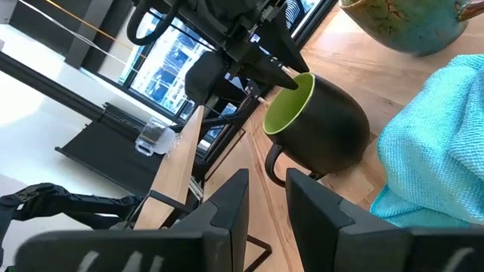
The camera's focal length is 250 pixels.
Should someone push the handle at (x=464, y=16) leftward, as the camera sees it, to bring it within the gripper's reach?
yes
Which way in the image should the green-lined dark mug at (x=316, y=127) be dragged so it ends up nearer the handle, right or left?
right
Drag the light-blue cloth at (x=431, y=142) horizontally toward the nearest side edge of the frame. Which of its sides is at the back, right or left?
left
